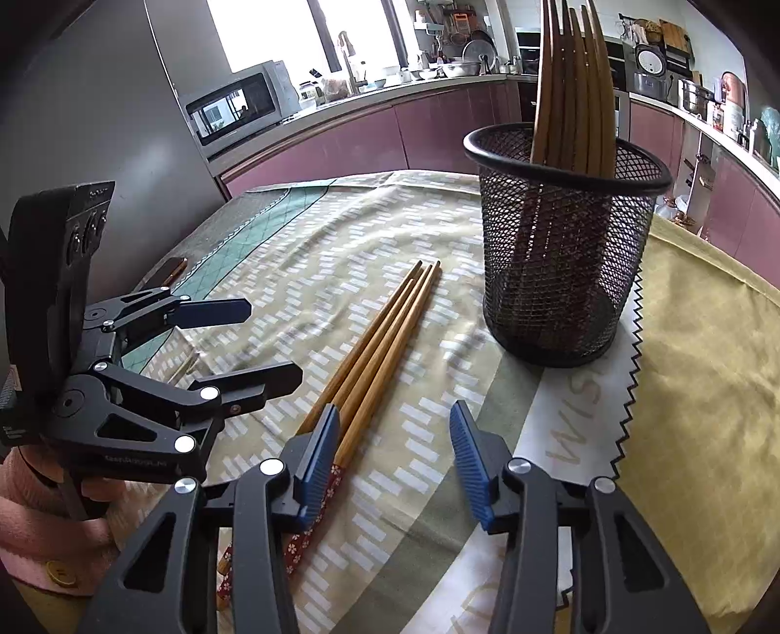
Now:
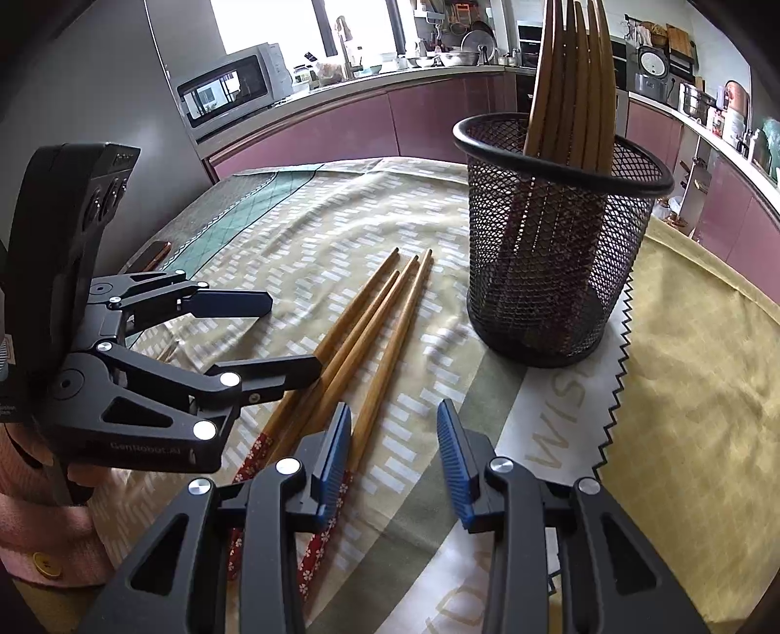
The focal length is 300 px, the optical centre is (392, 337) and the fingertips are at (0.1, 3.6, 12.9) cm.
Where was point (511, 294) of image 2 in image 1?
[525, 297]
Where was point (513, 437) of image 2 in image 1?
[532, 435]
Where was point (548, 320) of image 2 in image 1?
[562, 321]
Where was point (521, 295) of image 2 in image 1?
[535, 297]
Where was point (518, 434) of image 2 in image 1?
[537, 433]
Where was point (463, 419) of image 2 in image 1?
[482, 421]
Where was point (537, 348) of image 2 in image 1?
[552, 349]
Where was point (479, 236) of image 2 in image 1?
[492, 243]
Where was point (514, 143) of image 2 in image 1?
[521, 151]
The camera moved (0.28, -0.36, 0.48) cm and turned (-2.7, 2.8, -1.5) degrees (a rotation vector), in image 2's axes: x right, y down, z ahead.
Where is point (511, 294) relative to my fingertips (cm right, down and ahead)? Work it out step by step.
Same point in image 1: (525, 297)
Lens distortion: small
Corrected for the turn = (525, 297) rotated by (2.7, -2.8, 1.5) degrees = (510, 287)
Shift in y = 287 − 294 = -7 px, too small to triangulate
Depth ≈ 11.4 cm
Right of the camera ≈ 4.8 cm
Down from the camera ≈ -1.7 cm
From the fingertips = (right, down, depth) − fingertips = (4.8, -1.7, 11.4) − (0.1, 3.6, 12.9) = (4.7, -5.3, -1.5) cm
Would the fingertips close on that exact spot? no
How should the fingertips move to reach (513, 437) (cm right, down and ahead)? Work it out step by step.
Same point in image 1: (532, 435)
Lens distortion: too large to triangulate
Depth ≈ 11.3 cm
Right of the camera ≈ 5.0 cm
Down from the camera ≈ 4.2 cm
From the fingertips = (right, down, depth) − fingertips = (5.0, 4.2, 11.3) − (0.1, 3.6, 12.9) = (4.9, 0.6, -1.6) cm
Would the fingertips close on that exact spot? maybe
